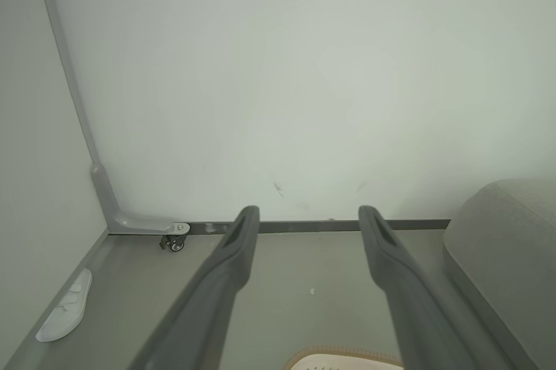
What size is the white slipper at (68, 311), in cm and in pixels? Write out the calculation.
Actual span ~ 14.3 cm
Endpoints: (47, 341), (91, 282)
Span in pixels = sqrt((91 - 47)**2 + (341 - 282)**2) = 74 px
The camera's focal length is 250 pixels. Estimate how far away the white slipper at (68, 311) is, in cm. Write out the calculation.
Distance = focal length * actual span / span in pixels = 250 * 14.3 / 74 = 48.3 cm
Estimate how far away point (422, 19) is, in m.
0.572
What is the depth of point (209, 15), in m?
0.510
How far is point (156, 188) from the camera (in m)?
0.686
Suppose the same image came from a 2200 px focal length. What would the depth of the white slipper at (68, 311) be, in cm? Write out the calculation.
Distance = focal length * actual span / span in pixels = 2200 * 14.3 / 74 = 425.1 cm
